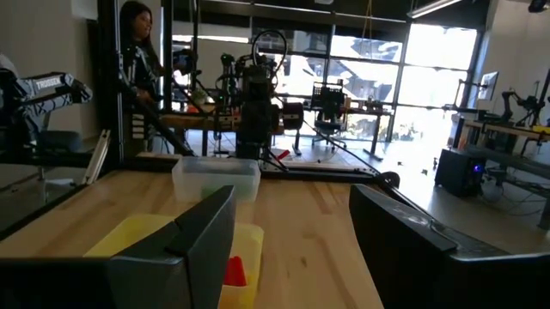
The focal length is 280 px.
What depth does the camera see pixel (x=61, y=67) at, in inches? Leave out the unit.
118.9

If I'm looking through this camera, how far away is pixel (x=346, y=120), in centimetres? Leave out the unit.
434.6

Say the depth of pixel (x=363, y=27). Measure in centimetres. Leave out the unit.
436.6

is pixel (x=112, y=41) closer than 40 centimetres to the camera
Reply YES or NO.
NO

